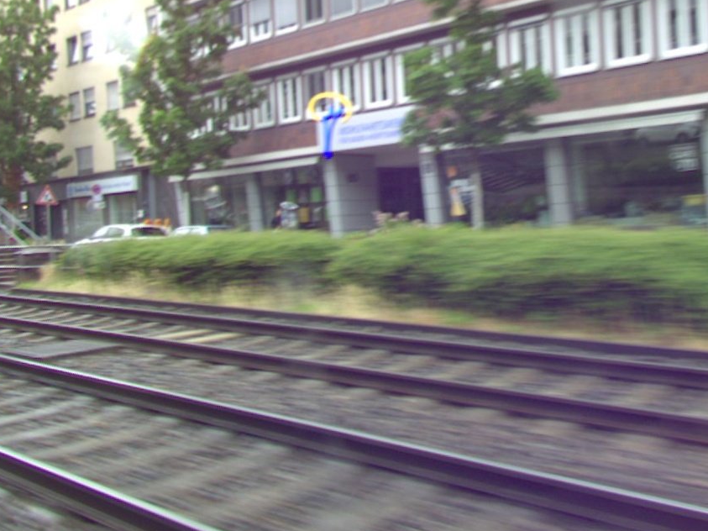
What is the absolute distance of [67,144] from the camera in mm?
43386

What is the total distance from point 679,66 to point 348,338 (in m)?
13.9

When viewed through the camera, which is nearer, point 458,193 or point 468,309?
point 468,309

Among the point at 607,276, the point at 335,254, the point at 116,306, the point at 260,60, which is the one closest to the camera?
the point at 607,276

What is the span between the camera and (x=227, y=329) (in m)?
11.5

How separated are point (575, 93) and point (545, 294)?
13.8 m

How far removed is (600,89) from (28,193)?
28.5 metres

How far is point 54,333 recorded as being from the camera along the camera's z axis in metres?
11.6

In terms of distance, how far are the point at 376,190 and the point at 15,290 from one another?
48.0 ft

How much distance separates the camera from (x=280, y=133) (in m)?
30.9

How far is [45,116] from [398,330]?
33186mm

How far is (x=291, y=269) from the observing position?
42.0 ft

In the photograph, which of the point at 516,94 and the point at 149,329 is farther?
the point at 516,94

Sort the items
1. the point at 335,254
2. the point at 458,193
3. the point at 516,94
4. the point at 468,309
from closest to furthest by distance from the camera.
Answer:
the point at 468,309 < the point at 335,254 < the point at 516,94 < the point at 458,193

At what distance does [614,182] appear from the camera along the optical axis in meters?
27.8

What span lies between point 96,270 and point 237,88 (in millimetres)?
13342

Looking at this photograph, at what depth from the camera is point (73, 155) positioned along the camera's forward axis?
43.0m

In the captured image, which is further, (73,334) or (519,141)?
(519,141)

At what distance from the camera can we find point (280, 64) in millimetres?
29933

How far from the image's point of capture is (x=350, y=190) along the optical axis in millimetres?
29128

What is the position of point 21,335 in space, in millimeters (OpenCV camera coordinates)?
(-4619, 938, 12341)

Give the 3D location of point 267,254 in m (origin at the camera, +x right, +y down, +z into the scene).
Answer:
(-1.29, -0.16, 13.06)

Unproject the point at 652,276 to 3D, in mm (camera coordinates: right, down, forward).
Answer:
(3071, 121, 8403)
